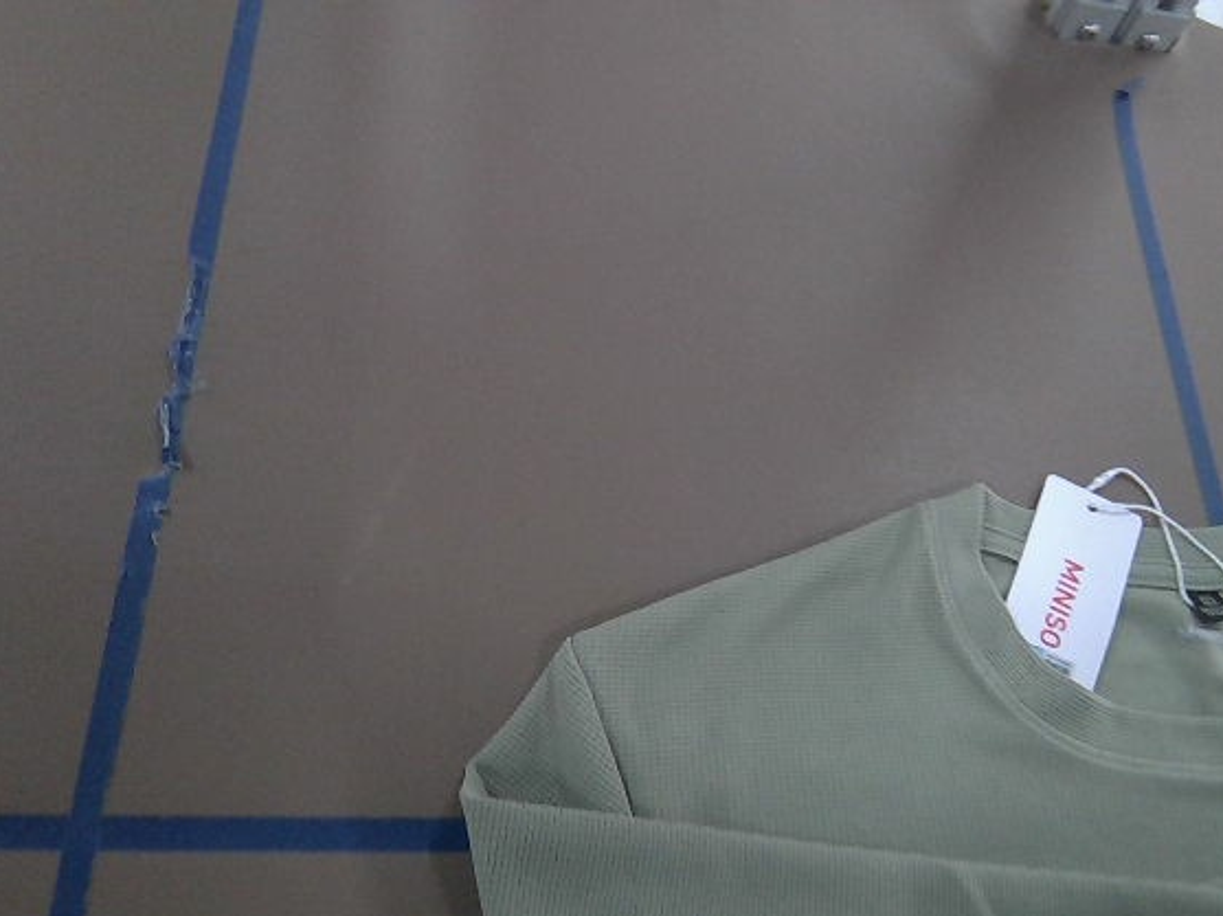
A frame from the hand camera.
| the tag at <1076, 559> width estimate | 4.0 cm |
